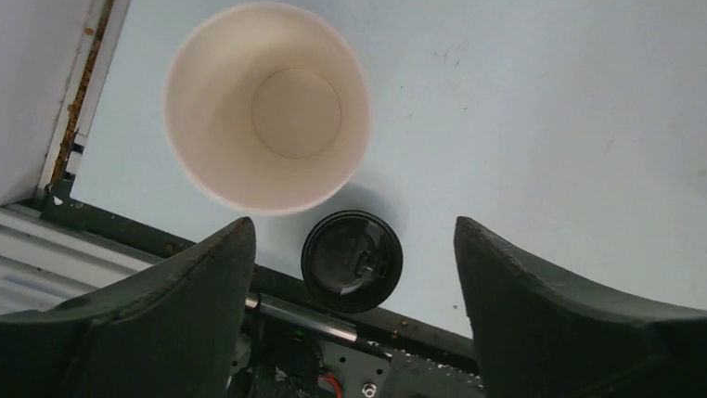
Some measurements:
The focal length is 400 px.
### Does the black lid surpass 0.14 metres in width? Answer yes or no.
No.

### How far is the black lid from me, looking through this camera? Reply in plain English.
Estimated at 0.373 metres.

